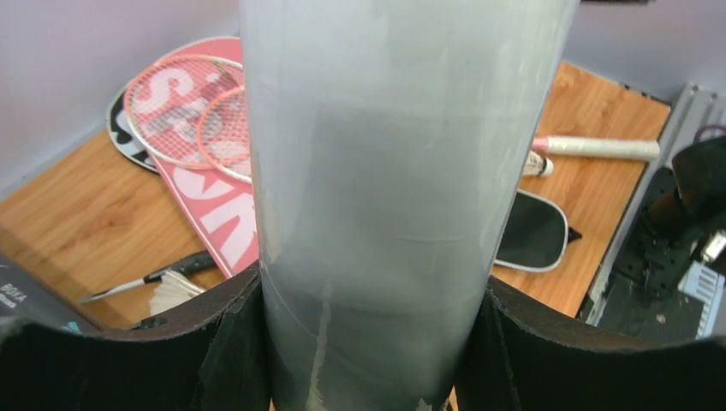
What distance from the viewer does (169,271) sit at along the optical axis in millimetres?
414

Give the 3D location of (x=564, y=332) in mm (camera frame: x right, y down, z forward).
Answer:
(37, 23, 69)

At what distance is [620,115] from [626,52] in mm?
150

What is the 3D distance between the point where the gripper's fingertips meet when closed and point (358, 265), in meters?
0.08

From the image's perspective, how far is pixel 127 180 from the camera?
52.8 centimetres

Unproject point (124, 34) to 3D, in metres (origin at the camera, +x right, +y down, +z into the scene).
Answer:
(-0.373, -0.265, 0.556)

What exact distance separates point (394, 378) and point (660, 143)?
67.2 centimetres

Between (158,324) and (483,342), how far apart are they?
0.07 meters

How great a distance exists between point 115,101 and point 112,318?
0.34 meters

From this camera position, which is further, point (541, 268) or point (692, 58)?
point (692, 58)

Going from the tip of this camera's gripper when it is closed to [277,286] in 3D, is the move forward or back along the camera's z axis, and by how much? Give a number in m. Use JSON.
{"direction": "back", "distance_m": 0.066}

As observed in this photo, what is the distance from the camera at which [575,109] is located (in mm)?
602

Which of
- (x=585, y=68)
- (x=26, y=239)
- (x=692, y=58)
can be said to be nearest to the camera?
(x=26, y=239)

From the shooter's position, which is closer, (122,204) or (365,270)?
(365,270)

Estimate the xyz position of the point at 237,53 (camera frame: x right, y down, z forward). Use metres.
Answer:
(-0.217, -0.255, 0.604)

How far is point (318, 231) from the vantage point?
68mm

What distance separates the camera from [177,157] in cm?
50.2

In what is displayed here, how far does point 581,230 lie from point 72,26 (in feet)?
2.44

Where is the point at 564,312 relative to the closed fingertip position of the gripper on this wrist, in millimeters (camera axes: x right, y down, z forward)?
(234, 106, 289)

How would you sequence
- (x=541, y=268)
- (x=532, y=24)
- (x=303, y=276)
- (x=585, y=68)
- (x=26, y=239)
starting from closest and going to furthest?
(x=532, y=24) < (x=303, y=276) < (x=541, y=268) < (x=26, y=239) < (x=585, y=68)

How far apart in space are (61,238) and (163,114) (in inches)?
8.40

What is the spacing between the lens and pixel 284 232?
7.3 centimetres

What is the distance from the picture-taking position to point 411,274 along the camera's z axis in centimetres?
7.1

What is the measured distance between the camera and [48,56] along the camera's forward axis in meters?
0.49

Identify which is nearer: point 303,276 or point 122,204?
point 303,276

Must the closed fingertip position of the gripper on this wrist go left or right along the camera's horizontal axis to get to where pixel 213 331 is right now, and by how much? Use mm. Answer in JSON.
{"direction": "left", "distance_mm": 29}

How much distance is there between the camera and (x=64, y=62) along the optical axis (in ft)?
1.68
